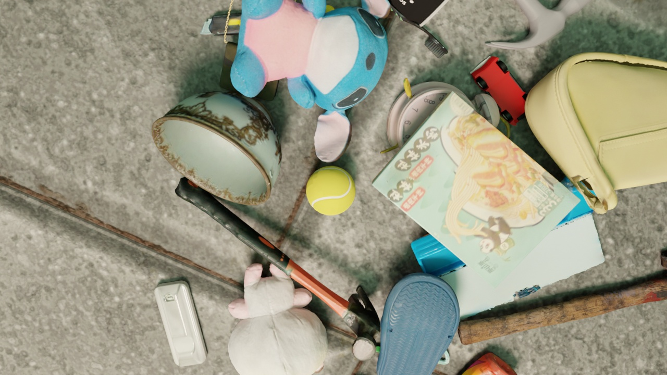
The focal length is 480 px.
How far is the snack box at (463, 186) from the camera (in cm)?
56.9
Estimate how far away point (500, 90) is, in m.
0.606
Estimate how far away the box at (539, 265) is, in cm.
66.0
